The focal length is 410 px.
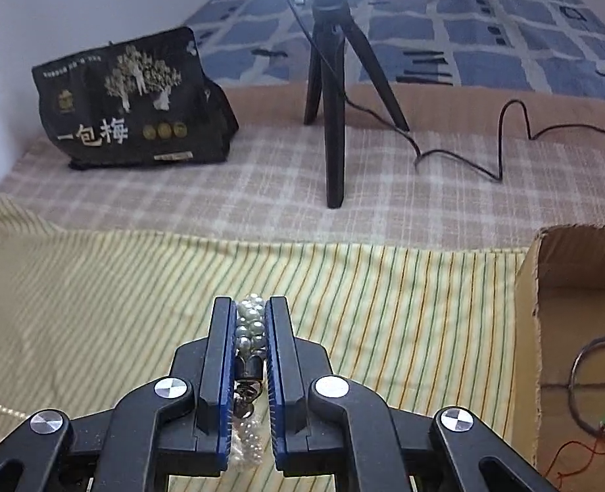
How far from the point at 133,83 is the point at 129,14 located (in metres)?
0.457

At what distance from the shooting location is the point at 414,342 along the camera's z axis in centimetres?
26.7

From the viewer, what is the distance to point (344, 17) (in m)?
0.296

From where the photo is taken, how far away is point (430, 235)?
324 mm

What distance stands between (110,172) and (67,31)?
33.5 centimetres

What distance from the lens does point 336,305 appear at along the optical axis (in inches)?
11.56

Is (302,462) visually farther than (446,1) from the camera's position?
No

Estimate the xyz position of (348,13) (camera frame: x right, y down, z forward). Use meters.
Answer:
(0.043, -0.191, 0.297)

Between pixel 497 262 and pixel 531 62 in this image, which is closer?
pixel 497 262

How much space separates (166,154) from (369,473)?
1.364 ft

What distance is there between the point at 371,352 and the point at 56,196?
1.329 feet

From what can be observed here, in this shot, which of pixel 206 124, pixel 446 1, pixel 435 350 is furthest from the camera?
pixel 446 1

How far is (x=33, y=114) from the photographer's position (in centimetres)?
51.2

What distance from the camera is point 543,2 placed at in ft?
2.238

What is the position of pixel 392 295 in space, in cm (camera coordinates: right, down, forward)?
(6.7, 3.6, 29.3)

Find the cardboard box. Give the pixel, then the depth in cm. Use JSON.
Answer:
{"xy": [548, 294], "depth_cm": 26.1}

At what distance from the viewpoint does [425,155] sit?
38.4cm

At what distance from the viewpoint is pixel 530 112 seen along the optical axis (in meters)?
0.405
